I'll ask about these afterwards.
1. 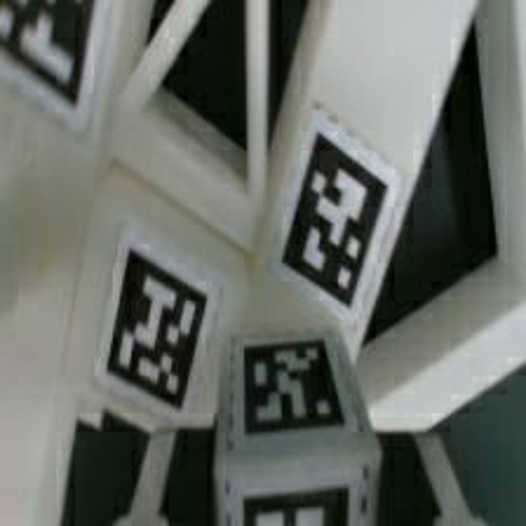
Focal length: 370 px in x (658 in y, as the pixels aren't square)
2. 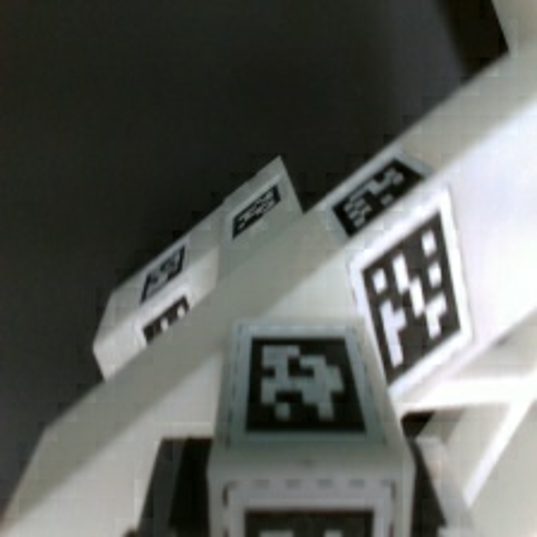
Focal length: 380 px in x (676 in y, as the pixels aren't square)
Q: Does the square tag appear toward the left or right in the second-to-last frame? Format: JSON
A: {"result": "left"}
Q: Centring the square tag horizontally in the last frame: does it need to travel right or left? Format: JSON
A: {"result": "left"}
